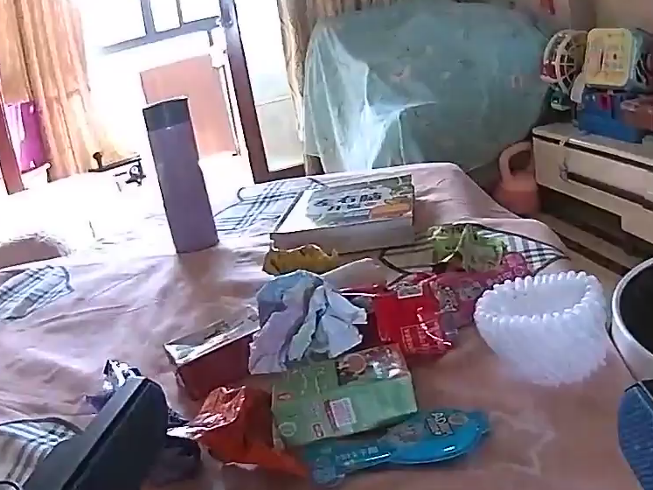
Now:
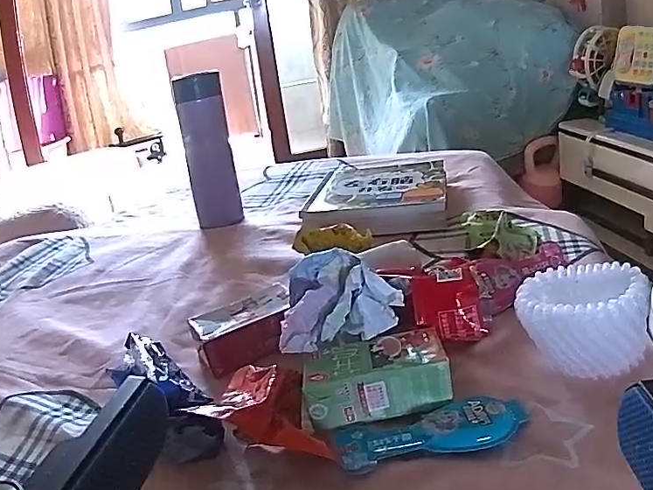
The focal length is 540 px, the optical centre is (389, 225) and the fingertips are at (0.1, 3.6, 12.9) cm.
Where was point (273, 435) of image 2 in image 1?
[245, 453]
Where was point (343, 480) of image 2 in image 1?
out of view
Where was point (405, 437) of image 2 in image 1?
[371, 450]
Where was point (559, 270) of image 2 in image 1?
[516, 282]
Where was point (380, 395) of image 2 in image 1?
[347, 411]
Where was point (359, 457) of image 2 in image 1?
[328, 471]
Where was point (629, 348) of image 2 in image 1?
[590, 355]
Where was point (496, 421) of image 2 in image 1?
[458, 431]
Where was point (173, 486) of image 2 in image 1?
out of view
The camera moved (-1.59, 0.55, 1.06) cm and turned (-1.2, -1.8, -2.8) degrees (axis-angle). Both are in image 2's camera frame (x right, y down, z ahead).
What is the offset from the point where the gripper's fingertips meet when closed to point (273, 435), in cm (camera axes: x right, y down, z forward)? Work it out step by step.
In image 1: (245, 453)
Lens distortion: too large to triangulate
Depth ≈ 25.5 cm
Right of the camera ≈ -5.9 cm
Down from the camera ≈ 10.6 cm
From the fingertips = (right, down, depth) − fingertips = (-5.9, 10.6, 25.5) − (0.1, 3.6, 12.9) = (-6.0, 7.0, 12.6) cm
Between the fingers? no
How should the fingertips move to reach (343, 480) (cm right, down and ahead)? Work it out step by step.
In image 1: out of view, so can't triangulate
Depth ≈ 26.2 cm
Right of the camera ≈ -2.5 cm
Down from the camera ≈ 13.5 cm
From the fingertips = (right, down, depth) − fingertips = (-2.5, 13.5, 26.2) − (0.1, 3.6, 12.9) = (-2.6, 9.9, 13.3) cm
Between the fingers? no
